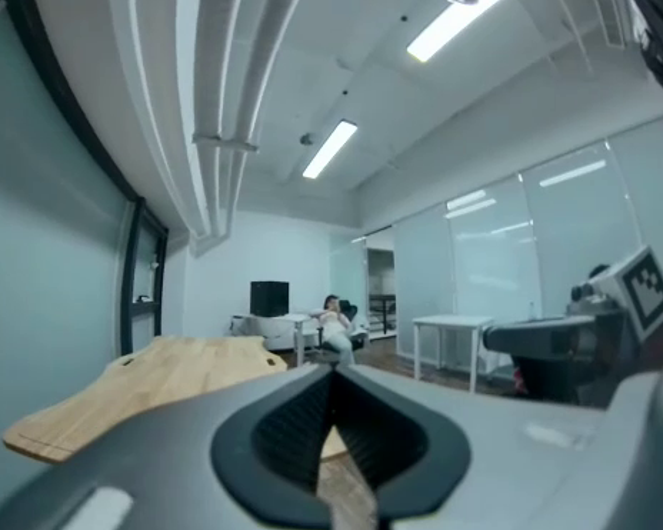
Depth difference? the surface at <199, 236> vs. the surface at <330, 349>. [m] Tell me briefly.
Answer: Something like 0.7 m.
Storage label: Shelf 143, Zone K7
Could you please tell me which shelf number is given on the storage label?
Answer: The storage label gives shelf number 143.
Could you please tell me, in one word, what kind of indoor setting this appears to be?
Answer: Office
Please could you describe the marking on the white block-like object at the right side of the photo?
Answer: It has a black and white square pattern that looks like a fiducial marker.
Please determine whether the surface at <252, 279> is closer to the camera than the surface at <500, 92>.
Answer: no
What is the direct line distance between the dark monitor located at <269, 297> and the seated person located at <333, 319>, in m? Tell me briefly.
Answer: About 0.9 m apart.
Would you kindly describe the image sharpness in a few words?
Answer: Somewhat soft and blurry
